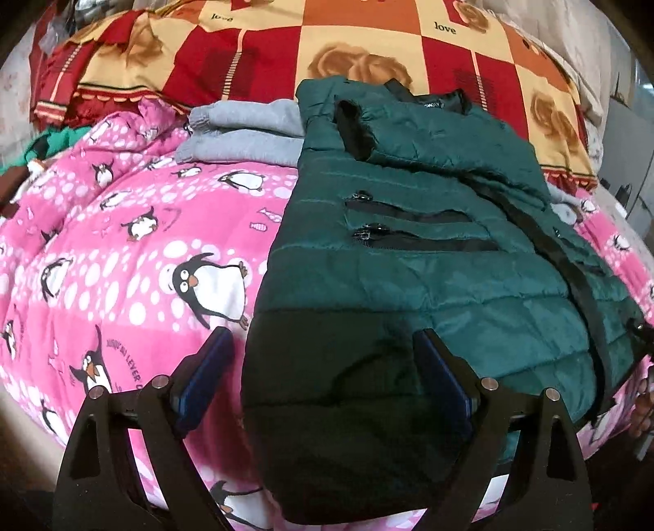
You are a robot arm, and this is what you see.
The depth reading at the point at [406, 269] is 0.123 metres.
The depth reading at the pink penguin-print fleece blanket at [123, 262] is 0.139 metres.
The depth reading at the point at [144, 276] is 0.130 metres.
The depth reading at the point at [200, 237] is 0.158 metres.
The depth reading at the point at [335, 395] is 0.085 metres.
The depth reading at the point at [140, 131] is 0.285 metres.
